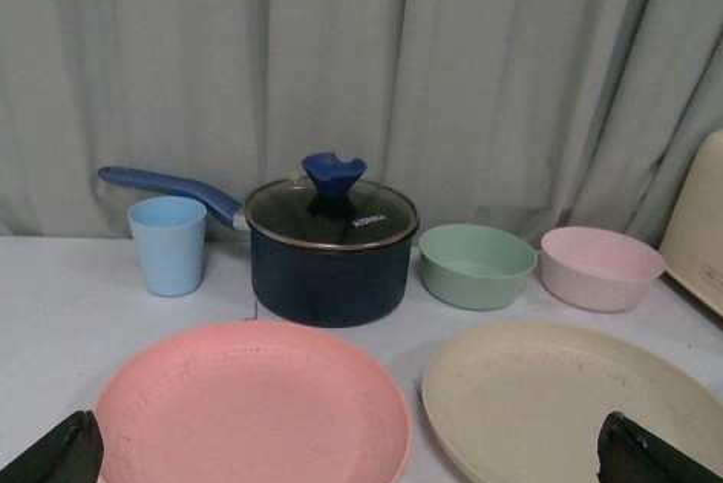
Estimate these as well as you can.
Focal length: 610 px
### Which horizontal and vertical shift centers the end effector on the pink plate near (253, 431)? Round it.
left 0.03 m and down 0.25 m

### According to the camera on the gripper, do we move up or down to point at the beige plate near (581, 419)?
down

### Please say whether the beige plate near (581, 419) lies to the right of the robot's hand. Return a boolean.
true

